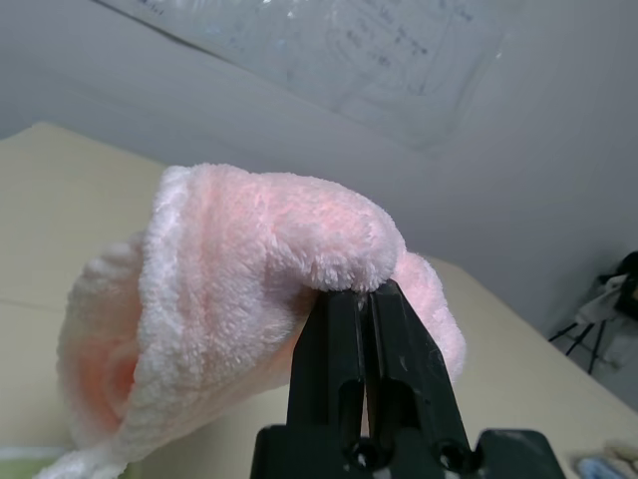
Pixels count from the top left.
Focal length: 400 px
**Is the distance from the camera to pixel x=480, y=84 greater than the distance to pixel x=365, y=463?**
yes

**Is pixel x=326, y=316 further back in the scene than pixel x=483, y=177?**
no

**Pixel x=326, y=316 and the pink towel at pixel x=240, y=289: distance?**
0.024 meters

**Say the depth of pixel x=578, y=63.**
1.431 meters

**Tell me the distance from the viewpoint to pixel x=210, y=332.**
0.100 meters

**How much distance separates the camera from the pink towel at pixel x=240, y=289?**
0.103 meters

